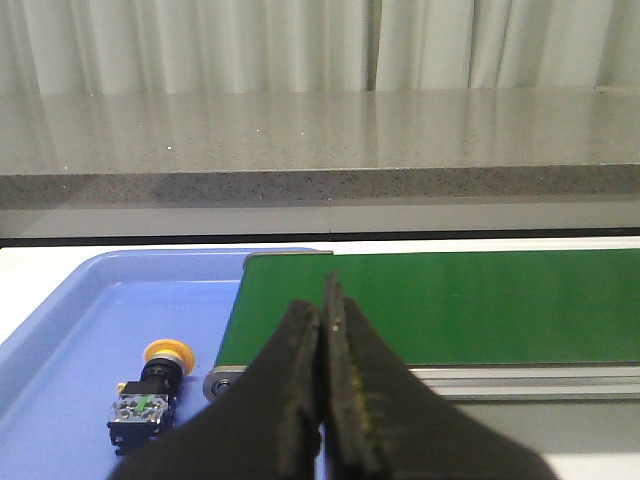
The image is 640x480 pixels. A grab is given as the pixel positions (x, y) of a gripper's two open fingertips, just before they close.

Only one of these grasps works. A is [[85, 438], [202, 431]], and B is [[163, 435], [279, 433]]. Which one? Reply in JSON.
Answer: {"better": "A", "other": "finger_hits_object"}

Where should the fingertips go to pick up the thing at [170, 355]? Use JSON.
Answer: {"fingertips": [[105, 395], [207, 408]]}

